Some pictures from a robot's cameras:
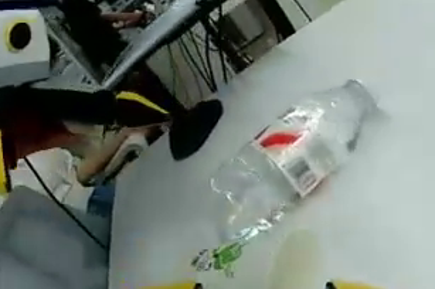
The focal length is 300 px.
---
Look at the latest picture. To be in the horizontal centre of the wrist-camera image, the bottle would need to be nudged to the left.
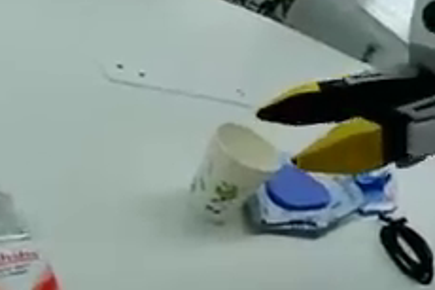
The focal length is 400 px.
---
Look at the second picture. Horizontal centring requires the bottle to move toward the right.
